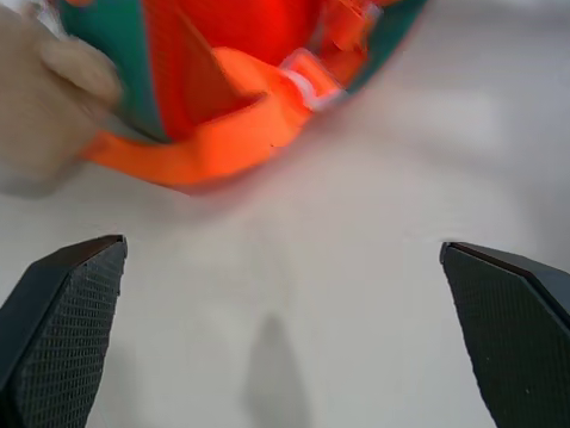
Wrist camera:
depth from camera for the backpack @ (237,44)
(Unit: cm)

20.9 cm

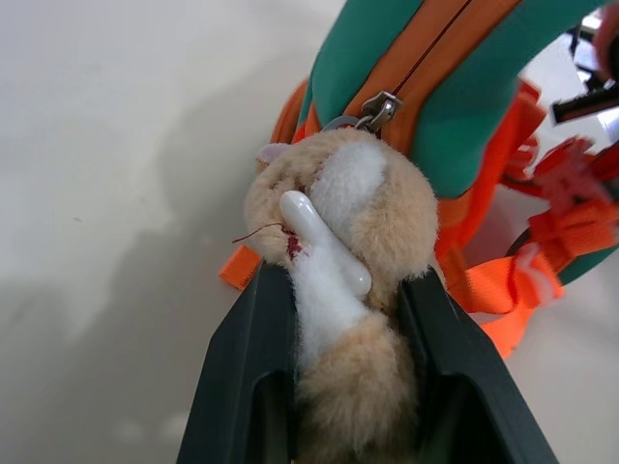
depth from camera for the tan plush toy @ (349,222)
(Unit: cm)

7.5 cm

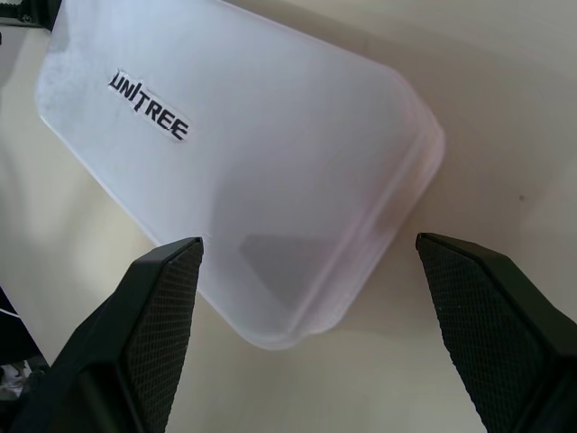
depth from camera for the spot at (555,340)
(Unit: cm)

5.6 cm

